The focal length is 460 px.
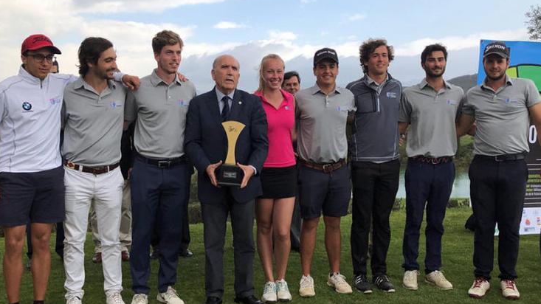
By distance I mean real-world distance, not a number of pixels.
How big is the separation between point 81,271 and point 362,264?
2.41m

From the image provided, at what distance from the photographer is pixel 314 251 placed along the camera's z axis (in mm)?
5704

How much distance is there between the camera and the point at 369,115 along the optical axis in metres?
4.06

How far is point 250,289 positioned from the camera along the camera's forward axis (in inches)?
148

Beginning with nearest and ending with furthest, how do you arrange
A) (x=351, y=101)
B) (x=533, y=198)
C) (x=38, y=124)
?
(x=38, y=124) < (x=351, y=101) < (x=533, y=198)

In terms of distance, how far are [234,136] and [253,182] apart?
395mm

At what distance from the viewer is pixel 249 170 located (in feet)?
11.4

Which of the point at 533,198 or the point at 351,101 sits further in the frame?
the point at 533,198

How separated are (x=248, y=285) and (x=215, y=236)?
1.66 feet

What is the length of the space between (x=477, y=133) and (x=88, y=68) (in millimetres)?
3303

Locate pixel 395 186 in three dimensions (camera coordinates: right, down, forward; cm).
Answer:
(113, 31, 413)

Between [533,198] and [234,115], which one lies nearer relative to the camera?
[234,115]

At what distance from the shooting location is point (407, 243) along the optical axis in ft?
14.3

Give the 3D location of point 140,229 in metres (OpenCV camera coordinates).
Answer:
(-1.03, 0.62, 3.66)

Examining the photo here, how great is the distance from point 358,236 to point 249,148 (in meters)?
1.41

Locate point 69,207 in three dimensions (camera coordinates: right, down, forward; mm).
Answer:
(-1491, 413, 3428)

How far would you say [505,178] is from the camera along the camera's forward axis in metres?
4.00

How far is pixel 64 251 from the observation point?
3.50 meters

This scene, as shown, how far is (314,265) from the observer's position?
5.07m

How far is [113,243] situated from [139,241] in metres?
0.19

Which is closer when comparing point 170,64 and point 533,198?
point 170,64

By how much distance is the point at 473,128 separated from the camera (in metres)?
4.34

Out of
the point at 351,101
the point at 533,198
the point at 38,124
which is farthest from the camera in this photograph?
the point at 533,198
